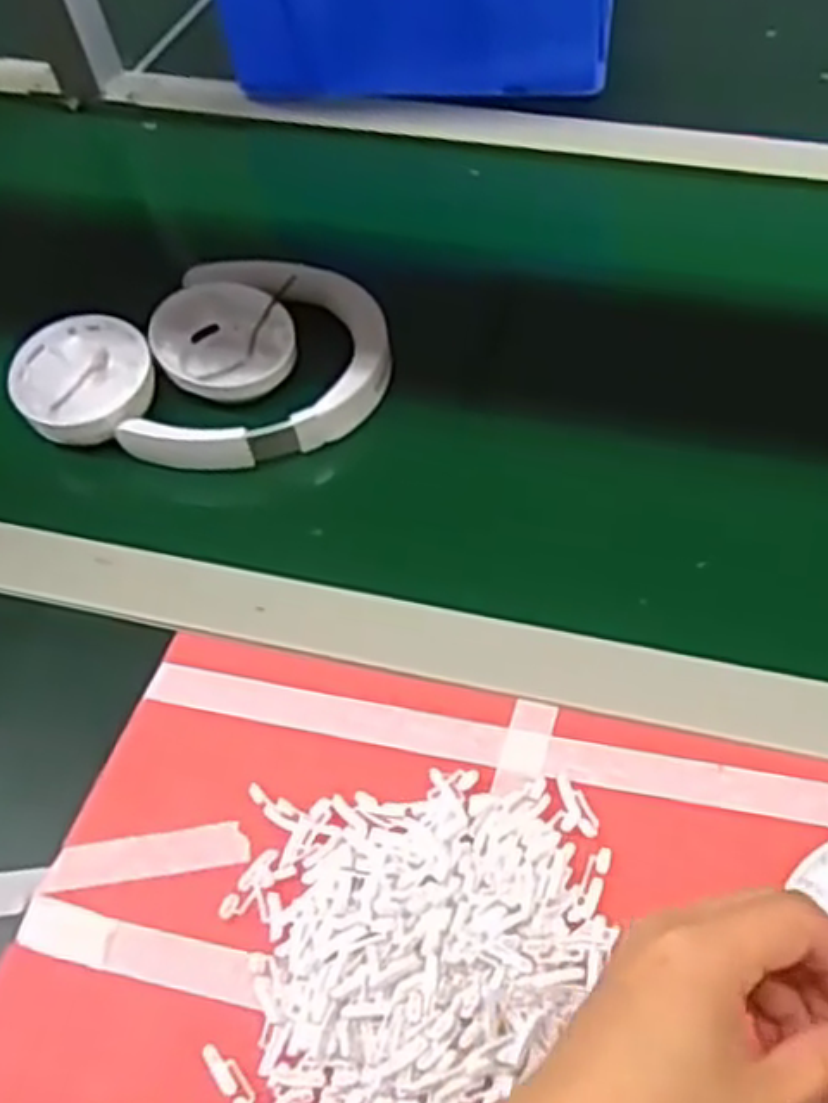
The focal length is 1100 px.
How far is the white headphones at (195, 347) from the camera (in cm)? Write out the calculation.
Edge pixels: (18, 414), (386, 315)
True size ≈ 22.5 cm
Size in pixels = √((386 - 18)² + (414 - 315)²) = 381 px
Depth = focal length · true size / size in pixels = 1100 · 22.5 / 381 = 65.0 cm
